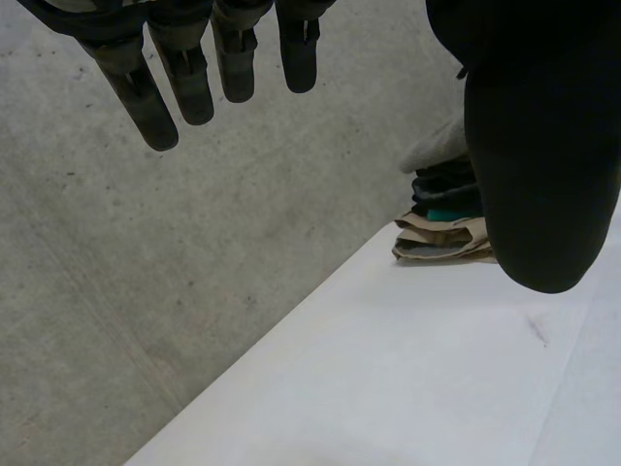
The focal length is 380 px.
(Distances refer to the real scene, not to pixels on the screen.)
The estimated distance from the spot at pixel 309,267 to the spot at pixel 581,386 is 594mm.
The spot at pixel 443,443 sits 302mm from the camera.
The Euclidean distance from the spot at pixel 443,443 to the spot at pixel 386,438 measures 55mm.
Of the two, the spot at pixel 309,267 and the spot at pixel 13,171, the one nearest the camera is the spot at pixel 13,171.
